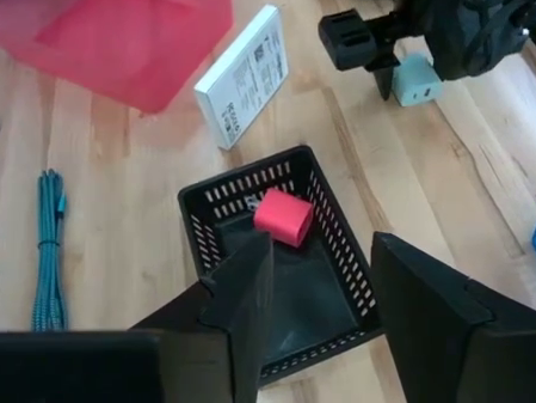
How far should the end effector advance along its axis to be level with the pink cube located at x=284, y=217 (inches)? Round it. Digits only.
8
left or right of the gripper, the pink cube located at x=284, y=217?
left
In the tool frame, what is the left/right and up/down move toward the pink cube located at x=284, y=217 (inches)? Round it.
1 to the left, 3 down
